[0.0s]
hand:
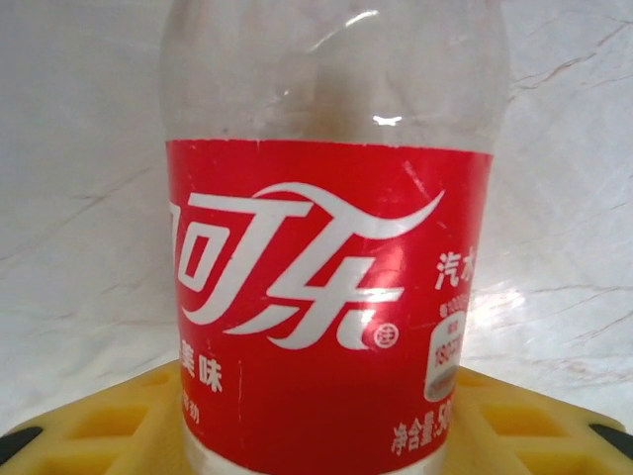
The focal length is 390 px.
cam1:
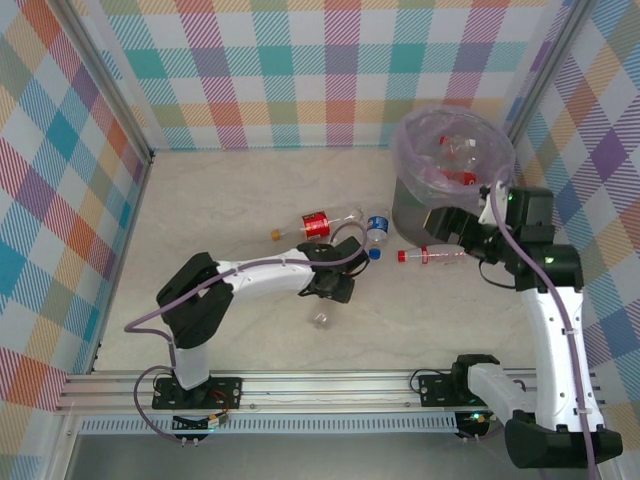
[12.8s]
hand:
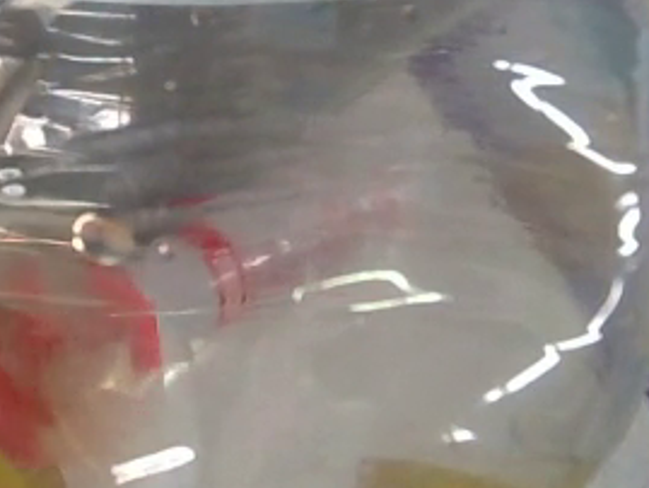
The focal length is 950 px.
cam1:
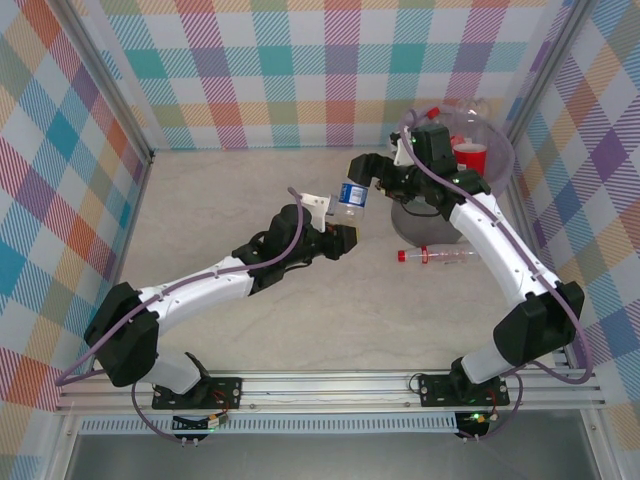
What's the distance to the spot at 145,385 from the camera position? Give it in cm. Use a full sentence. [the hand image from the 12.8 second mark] The z-distance from the camera to the spot at 145,385 is 6.0 cm.
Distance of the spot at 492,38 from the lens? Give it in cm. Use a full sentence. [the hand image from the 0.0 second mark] Measured from the camera, the spot at 492,38 is 11.5 cm away.
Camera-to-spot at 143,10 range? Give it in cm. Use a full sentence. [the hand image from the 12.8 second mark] The spot at 143,10 has a depth from the camera of 6.5 cm.
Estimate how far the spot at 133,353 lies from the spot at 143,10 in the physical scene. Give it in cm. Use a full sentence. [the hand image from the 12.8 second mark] distance from the spot at 143,10 to the spot at 133,353 is roughly 2.4 cm
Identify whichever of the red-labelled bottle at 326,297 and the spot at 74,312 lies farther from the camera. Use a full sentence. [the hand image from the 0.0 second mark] Comparing how far the red-labelled bottle at 326,297 and the spot at 74,312 are from the camera, the farther is the spot at 74,312.
